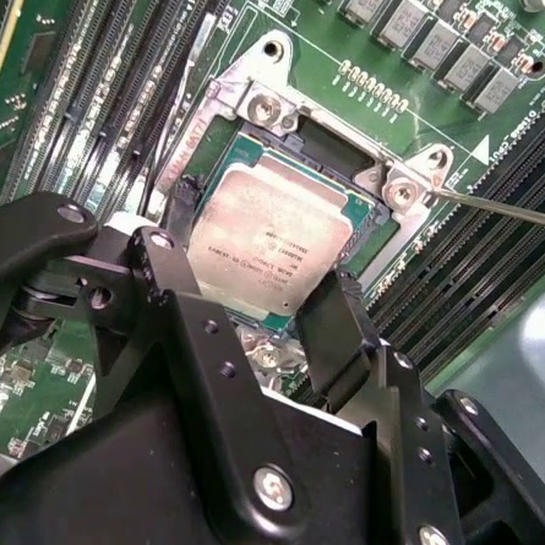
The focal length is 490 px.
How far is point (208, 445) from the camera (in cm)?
6.6
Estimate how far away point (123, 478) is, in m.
0.062
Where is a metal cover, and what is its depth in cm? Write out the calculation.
Location: (268, 235)
Edge pixels: (234, 308), (301, 173)
Span in pixels = √((301 − 234)² + (308 − 173)²) = 151 px
Actual span ≈ 4.7 cm
Distance = focal length × actual span ÷ span in pixels = 490 × 4.7 ÷ 151 = 15.3 cm
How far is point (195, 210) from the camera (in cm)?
13.9
